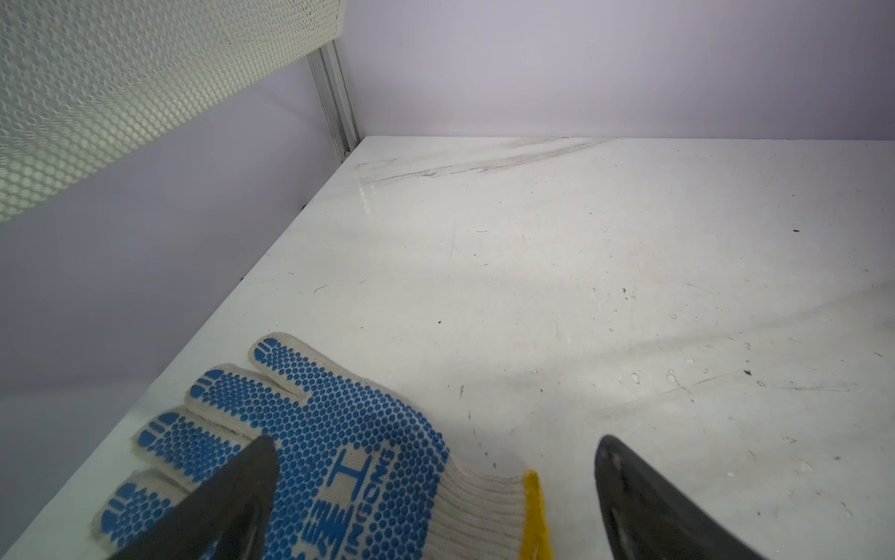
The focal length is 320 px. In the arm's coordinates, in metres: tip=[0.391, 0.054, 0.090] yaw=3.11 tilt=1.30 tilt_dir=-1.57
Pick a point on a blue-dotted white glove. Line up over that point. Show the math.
Blue-dotted white glove: pixel (315, 437)
Where the gripper would land: (454, 515)
Offset right in the image ≈ -0.072 m
Offset up in the image ≈ 0.036 m
Image right, in the arm's axes = (cos(yaw), sin(yaw)) = (cos(3.11), sin(3.11)) = (-1.000, 0.032)
Image up, in the arm's axes = (-sin(yaw), cos(yaw)) = (-0.032, -1.000)
Move = offset right × image right + offset up × image up = -0.072 × (-1.000, 0.032) + 0.036 × (-0.032, -1.000) = (0.071, -0.038) m
Target = tip + move = (0.391, 0.054) + (0.071, -0.038) = (0.462, 0.016) m
Length of the move = √(0.071² + (-0.038)²) = 0.081 m
Lined up before the move (within 0.02 m)? 0.081 ≥ 0.02, so no
